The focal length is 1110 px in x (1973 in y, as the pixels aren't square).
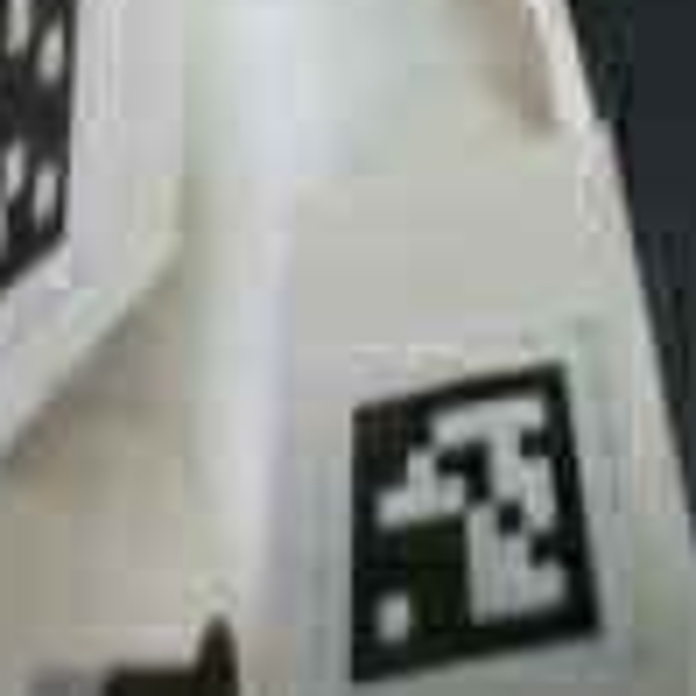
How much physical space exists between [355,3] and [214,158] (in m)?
0.024

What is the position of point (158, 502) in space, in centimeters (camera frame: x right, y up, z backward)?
(-2.8, -1.3, -16.7)

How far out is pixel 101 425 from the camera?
6.61 inches

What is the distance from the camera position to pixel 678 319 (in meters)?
0.156

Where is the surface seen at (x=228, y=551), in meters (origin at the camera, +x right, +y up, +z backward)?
(-0.018, -0.017, -0.170)

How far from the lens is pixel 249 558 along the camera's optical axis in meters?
0.170

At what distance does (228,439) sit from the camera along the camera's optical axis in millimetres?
167

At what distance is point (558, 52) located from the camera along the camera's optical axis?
13.9cm

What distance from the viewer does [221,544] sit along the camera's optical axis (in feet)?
0.558

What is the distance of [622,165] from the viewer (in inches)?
6.01

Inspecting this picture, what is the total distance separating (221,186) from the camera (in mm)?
159

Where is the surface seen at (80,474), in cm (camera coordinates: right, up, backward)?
(-3.8, -1.0, -16.5)

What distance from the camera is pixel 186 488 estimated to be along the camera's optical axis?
0.168 metres
